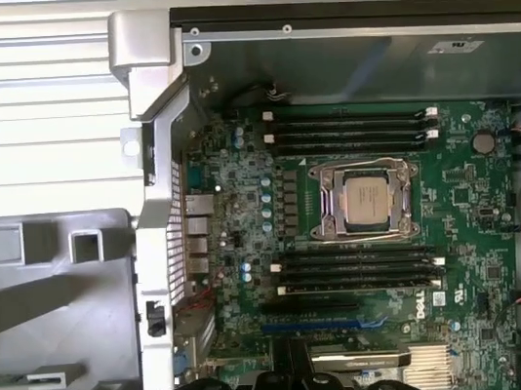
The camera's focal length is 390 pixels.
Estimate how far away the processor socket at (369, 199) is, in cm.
35.9
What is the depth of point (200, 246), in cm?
34.3
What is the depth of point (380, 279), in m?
0.356
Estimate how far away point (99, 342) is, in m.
0.374
